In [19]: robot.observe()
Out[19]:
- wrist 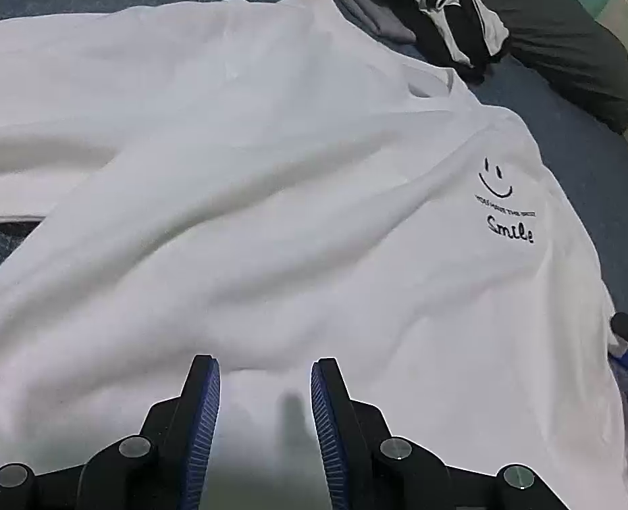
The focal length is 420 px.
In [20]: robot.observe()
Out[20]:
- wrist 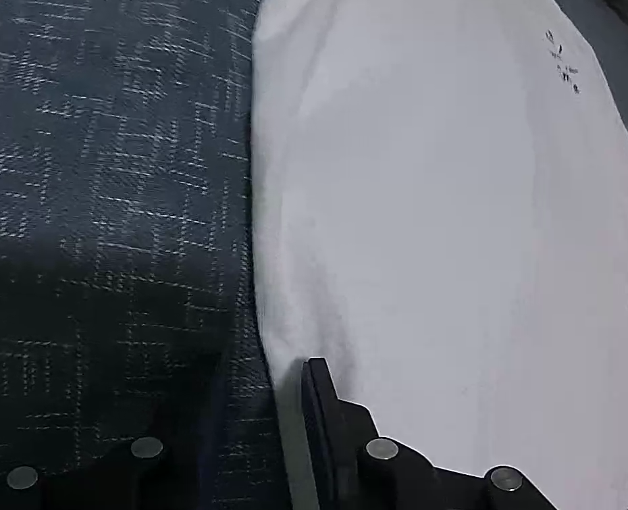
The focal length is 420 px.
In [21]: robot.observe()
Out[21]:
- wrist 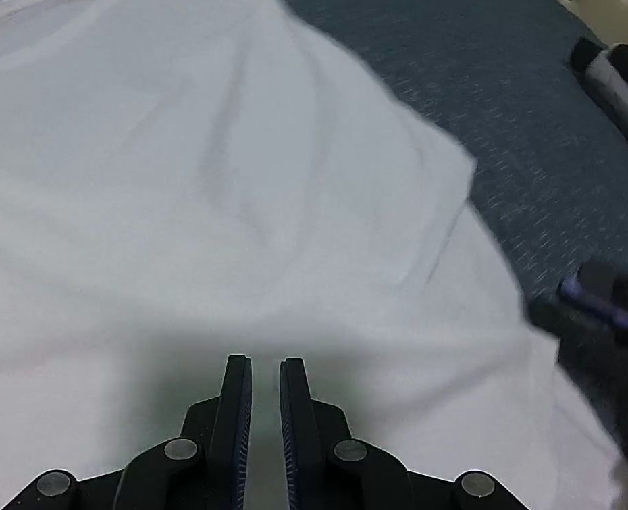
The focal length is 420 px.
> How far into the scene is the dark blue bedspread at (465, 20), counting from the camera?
17.0 inches.
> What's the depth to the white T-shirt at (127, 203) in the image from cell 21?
6.5 inches.
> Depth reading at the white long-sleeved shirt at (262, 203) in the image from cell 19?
6.8 inches.
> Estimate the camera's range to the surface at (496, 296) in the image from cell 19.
8.7 inches.
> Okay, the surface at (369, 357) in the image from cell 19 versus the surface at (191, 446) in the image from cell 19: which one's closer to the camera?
The surface at (191, 446) in the image from cell 19.
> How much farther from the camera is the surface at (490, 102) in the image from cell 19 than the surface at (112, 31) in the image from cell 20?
15.6 inches.
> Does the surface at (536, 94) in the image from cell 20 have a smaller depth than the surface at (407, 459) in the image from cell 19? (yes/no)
No.
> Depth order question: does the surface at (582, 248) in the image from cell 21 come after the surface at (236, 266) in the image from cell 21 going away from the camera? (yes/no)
Yes.
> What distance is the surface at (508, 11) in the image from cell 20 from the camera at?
11.1 inches.
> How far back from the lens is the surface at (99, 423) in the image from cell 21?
4.7 inches.
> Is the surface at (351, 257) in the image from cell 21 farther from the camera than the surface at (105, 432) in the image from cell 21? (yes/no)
Yes.
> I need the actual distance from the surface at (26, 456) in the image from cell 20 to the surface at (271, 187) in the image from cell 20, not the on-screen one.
4.1 inches.
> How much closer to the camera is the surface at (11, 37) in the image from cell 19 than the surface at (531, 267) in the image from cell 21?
3.5 inches.
